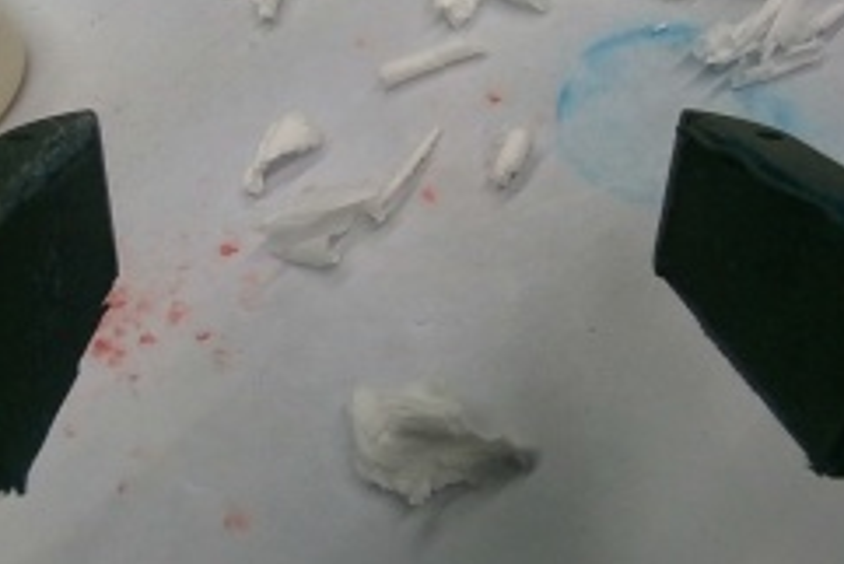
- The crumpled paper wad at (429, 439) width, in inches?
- 0.7 in
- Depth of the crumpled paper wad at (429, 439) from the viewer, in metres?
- 0.130 m
